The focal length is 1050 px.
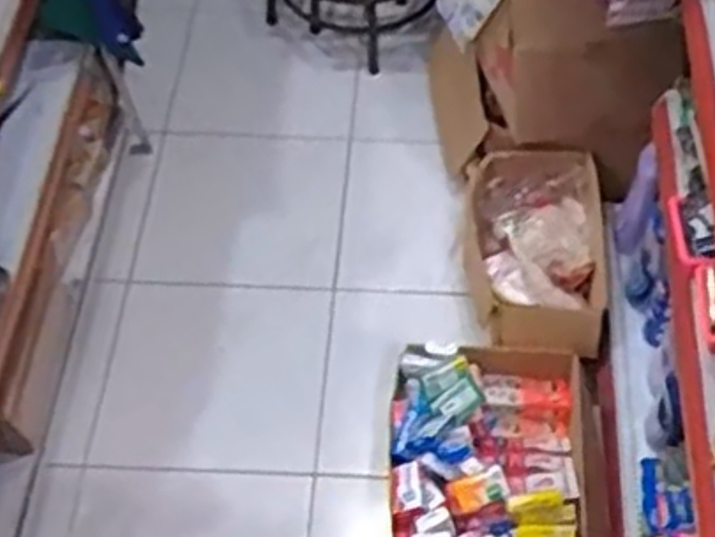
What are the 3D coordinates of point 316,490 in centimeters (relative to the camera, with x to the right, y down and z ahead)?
(-6.9, 38.2, 179.6)

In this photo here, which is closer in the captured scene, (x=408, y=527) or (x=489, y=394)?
(x=408, y=527)

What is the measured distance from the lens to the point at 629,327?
1.801m

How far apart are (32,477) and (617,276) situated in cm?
105.3

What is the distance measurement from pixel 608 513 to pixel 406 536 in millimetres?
437

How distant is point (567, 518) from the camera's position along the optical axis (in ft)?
4.896

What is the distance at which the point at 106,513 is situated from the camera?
68.98 inches

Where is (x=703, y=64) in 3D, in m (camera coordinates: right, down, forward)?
(0.517, -0.303, 1.563)

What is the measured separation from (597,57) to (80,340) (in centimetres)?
105.3

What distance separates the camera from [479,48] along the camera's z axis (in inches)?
76.35

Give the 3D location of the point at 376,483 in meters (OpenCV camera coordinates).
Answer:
(0.034, 0.375, 1.814)

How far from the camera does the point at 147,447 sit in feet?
6.557

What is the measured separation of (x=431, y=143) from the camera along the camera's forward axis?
2.261 meters

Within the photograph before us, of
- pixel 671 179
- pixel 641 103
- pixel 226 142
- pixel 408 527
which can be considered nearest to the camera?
pixel 408 527

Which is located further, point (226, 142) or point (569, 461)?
point (226, 142)

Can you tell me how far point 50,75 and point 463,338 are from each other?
2.866ft

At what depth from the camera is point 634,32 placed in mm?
1750

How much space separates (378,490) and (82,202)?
2.449 feet

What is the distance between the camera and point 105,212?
2.079 m

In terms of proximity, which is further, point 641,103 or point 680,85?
point 641,103

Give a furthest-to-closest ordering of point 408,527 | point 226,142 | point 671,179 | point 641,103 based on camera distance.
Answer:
point 226,142, point 641,103, point 671,179, point 408,527

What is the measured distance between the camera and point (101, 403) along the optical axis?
1961 mm

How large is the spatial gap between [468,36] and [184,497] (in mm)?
955
